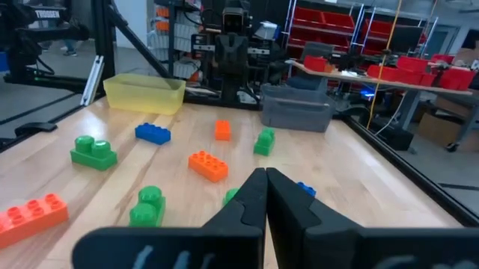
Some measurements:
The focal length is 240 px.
What's the grasp width for the green block at (x=92, y=154), in centimeters? Leave out the unit.
4

Pick the nearer of the green block at (x=92, y=154) and the blue block at (x=148, y=131).
green block

Please tell me the depth of the orange block at (x=28, y=219) as seen from the camera. In centimeters, please. Leave out the unit.
25

